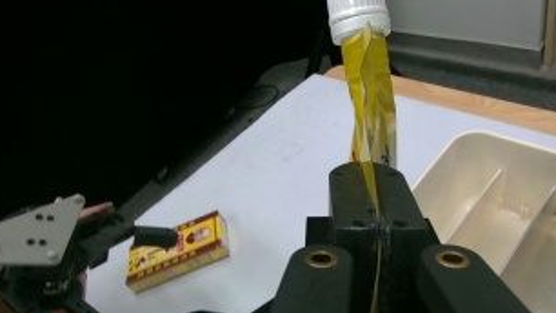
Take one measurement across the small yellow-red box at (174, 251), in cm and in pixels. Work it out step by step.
Physical span ≈ 12.3 cm
Endpoints: (128, 271), (225, 231)
Span in the image = √((225 - 128)² + (271 - 231)²) = 105 px
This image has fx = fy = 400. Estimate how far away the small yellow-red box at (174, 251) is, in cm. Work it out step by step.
Distance = focal length · physical span / span in the image = 400 · 12.3 / 105 = 46.9 cm
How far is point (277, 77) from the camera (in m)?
1.912
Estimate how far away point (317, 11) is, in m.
1.590
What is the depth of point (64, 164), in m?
1.289
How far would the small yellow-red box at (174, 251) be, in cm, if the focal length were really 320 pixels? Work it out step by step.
Distance = focal length · physical span / span in the image = 320 · 12.3 / 105 = 37.5 cm
